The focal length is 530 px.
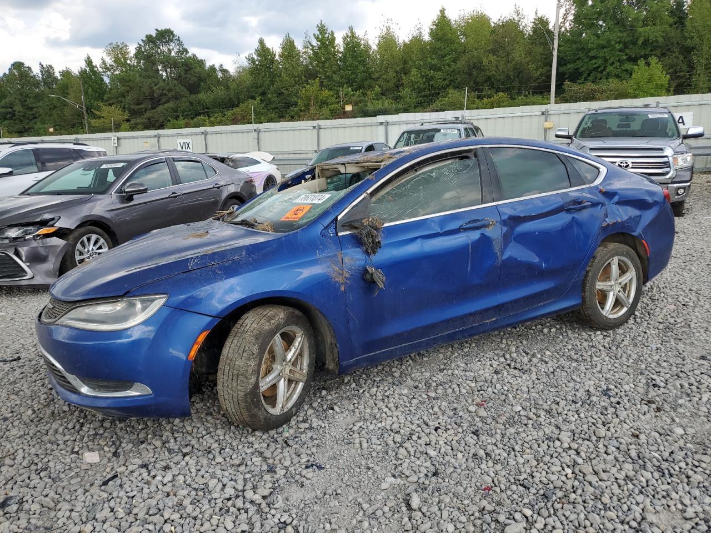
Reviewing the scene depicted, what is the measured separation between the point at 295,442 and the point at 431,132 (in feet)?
34.4

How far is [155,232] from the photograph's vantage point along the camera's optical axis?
12.5 ft

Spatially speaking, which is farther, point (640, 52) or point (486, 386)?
point (640, 52)

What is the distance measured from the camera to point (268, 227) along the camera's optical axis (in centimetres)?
337

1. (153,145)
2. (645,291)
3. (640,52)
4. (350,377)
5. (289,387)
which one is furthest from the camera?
(640,52)

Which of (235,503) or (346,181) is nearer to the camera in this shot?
(235,503)

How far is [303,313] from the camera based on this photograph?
3068 mm

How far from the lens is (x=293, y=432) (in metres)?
3.02

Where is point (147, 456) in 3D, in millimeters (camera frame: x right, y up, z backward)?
(-1111, -1013, -2840)

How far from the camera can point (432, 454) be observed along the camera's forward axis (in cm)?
273

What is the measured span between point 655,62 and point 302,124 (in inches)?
1509

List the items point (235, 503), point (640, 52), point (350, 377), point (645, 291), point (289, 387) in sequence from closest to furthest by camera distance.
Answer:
point (235, 503) < point (289, 387) < point (350, 377) < point (645, 291) < point (640, 52)

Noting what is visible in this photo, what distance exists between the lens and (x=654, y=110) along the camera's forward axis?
1009cm

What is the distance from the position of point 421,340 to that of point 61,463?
6.98 ft

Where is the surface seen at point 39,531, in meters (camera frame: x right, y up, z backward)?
(-1.37, -1.15, -2.30)

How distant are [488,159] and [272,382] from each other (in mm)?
2121

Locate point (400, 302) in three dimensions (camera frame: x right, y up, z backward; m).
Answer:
(0.28, -0.22, -3.23)

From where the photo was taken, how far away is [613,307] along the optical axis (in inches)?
168

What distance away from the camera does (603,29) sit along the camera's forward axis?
5284cm

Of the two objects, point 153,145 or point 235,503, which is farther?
point 153,145

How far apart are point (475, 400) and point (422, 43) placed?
74420mm

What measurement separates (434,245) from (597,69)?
5812 centimetres

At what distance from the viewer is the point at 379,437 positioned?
9.60 ft
